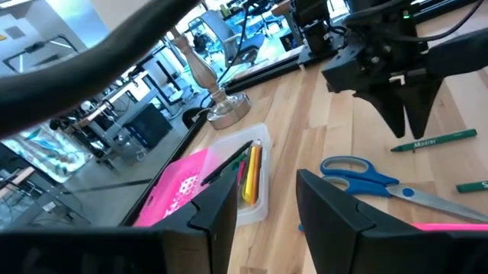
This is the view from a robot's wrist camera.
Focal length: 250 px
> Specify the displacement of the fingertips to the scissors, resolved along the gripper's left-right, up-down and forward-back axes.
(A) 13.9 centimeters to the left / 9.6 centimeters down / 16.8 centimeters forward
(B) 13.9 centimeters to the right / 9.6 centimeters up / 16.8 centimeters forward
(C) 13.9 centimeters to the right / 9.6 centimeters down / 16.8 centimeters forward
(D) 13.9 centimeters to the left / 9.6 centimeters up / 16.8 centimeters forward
(C)
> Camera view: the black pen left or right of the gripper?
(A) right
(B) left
(B)
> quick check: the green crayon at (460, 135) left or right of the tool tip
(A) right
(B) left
(A)
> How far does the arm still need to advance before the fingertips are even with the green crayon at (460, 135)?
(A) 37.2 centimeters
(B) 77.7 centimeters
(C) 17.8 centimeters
(C)
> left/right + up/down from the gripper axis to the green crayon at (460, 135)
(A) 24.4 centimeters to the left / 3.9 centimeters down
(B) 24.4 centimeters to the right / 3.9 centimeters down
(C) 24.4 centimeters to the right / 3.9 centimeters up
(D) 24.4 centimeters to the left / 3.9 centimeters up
(B)
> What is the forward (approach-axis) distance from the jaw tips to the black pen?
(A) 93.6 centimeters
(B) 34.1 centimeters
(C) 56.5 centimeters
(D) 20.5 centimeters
(B)
